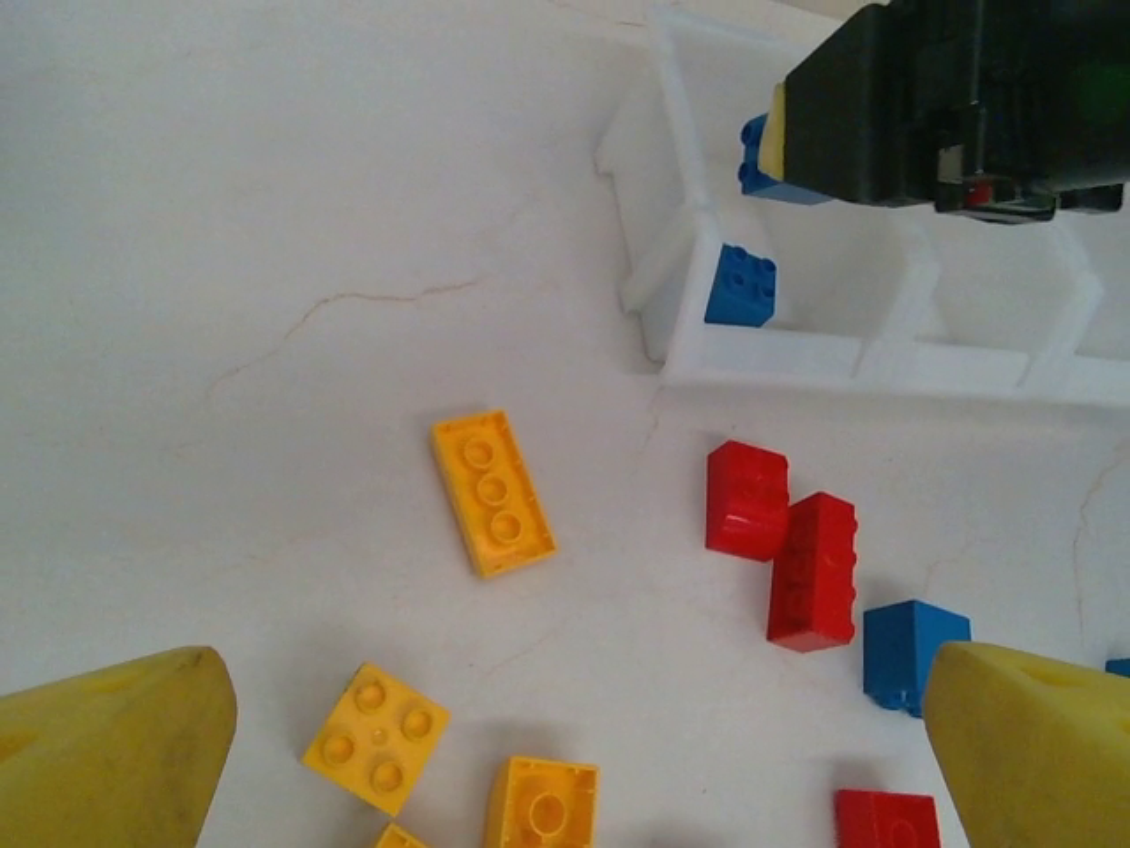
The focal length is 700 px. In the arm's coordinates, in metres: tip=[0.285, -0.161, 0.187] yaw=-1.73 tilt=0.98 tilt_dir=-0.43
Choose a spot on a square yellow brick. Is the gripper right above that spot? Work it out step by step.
Square yellow brick: pixel (375, 739)
Where the gripper would land: (408, 737)
Offset right in the picture ≈ -0.009 m
Offset up in the picture ≈ 0.000 m
Picture right, in the arm's axes = (cos(yaw), sin(yaw)) = (cos(-1.73), sin(-1.73)) = (-0.159, -0.987)
Picture up, in the arm's axes = (-sin(yaw), cos(yaw)) = (0.987, -0.159)
Move = offset right * picture right + offset up * picture up = -0.009 * (-0.159, -0.987) + 0.000 * (0.987, -0.159) = (0.001, 0.009) m
Goal = tip + move = (0.285, -0.161) + (0.001, 0.009) = (0.286, -0.152) m
Length of the move = sqrt(0.001^2 + 0.009^2) = 0.009 m
Lined up (within 0.02 m)? 0.009 < 0.02, so yes
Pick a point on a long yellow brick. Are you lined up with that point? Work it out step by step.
Long yellow brick: pixel (493, 493)
Where the gripper would land: (408, 737)
Offset right in the picture ≈ 0.030 m
Offset up in the picture ≈ 0.092 m
Picture right, in the arm's axes = (cos(yaw), sin(yaw)) = (cos(-1.73), sin(-1.73)) = (-0.159, -0.987)
Picture up, in the arm's axes = (-sin(yaw), cos(yaw)) = (0.987, -0.159)
Move = offset right * picture right + offset up * picture up = 0.030 * (-0.159, -0.987) + 0.092 * (0.987, -0.159) = (0.086, -0.044) m
Goal = tip + move = (0.285, -0.161) + (0.086, -0.044) = (0.371, -0.205) m
Length of the move = sqrt(0.086^2 + (-0.044)^2) = 0.097 m
Lined up (within 0.02 m)? 0.097 >= 0.02, so no
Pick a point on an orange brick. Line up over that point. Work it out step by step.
Orange brick: pixel (539, 813)
Where the gripper would land: (408, 737)
Offset right in the picture ≈ 0.048 m
Offset up in the picture ≈ -0.022 m
Picture right, in the arm's axes = (cos(yaw), sin(yaw)) = (cos(-1.73), sin(-1.73)) = (-0.159, -0.987)
Picture up, in the arm's axes = (-sin(yaw), cos(yaw)) = (0.987, -0.159)
Move = offset right * picture right + offset up * picture up = 0.048 * (-0.159, -0.987) + (-0.022) * (0.987, -0.159) = (-0.029, -0.044) m
Goal = tip + move = (0.285, -0.161) + (-0.029, -0.044) = (0.256, -0.205) m
Length of the move = sqrt((-0.029)^2 + (-0.044)^2) = 0.053 m
Lined up to begin with (within 0.02 m)? 0.053 >= 0.02, so no
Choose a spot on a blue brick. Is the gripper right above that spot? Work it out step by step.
Blue brick: pixel (915, 651)
Where the gripper would land: (408, 737)
Offset right in the picture ≈ 0.210 m
Offset up in the picture ≈ 0.036 m
Picture right, in the arm's axes = (cos(yaw), sin(yaw)) = (cos(-1.73), sin(-1.73)) = (-0.159, -0.987)
Picture up, in the arm's axes = (-sin(yaw), cos(yaw)) = (0.987, -0.159)
Move = offset right * picture right + offset up * picture up = 0.210 * (-0.159, -0.987) + 0.036 * (0.987, -0.159) = (0.002, -0.213) m
Goal = tip + move = (0.285, -0.161) + (0.002, -0.213) = (0.287, -0.374) m
Length of the move = sqrt(0.002^2 + (-0.213)^2) = 0.213 m
Lined up (within 0.02 m)? 0.213 >= 0.02, so no
